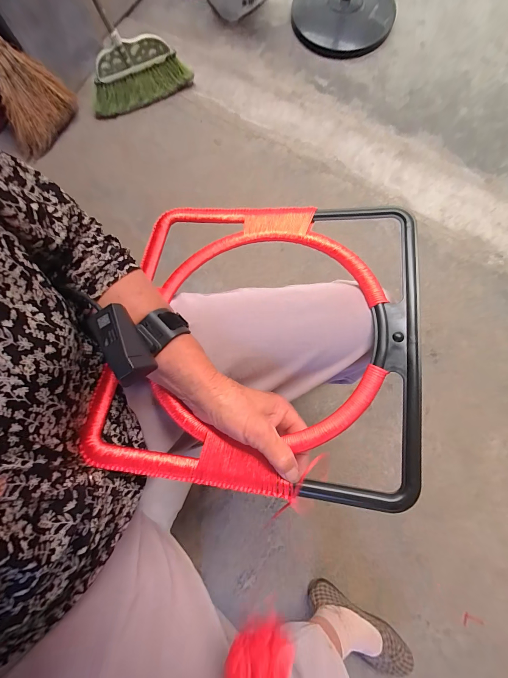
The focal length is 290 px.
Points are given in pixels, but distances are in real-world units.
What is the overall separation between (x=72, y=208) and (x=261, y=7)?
1.692m

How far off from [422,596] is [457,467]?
326 mm

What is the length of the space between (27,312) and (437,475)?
96.1 centimetres

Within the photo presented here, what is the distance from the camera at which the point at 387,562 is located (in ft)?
2.415

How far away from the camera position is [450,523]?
0.765 metres

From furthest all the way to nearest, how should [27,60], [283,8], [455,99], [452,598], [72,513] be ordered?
1. [283,8]
2. [455,99]
3. [27,60]
4. [452,598]
5. [72,513]

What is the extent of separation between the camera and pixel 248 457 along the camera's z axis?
28.0cm

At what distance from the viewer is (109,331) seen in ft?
0.801

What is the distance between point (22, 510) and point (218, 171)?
1.175 metres

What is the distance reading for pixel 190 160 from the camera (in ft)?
3.683

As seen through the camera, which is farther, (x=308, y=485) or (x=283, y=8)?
(x=283, y=8)

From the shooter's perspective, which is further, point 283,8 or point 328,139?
point 283,8

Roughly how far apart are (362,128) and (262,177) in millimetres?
429

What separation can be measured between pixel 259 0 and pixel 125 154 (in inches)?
38.90

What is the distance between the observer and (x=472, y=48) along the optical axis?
1064mm

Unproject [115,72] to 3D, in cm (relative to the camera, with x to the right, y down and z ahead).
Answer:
(-48.3, -93.0, 100.4)

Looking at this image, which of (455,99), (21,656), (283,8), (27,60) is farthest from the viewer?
(283,8)

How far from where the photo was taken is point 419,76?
1.157 m

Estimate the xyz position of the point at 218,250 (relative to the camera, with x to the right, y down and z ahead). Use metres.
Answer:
(-0.046, -0.115, 0.376)

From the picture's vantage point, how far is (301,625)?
1.744ft

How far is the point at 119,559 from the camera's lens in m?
0.347

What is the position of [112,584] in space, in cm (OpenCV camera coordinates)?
(-16.1, 27.9, 32.7)

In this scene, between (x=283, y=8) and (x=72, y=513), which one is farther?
(x=283, y=8)
